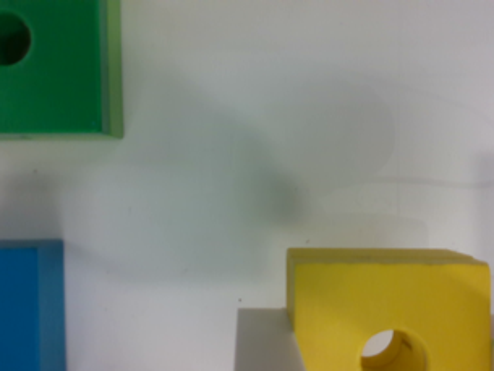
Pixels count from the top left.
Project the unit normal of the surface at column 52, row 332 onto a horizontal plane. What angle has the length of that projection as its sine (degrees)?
Approx. 88 degrees

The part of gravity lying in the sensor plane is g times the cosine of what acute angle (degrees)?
Approx. 89 degrees

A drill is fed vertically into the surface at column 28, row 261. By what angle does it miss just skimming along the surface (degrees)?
Approx. 80 degrees

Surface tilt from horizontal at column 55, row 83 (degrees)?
Approx. 1 degree

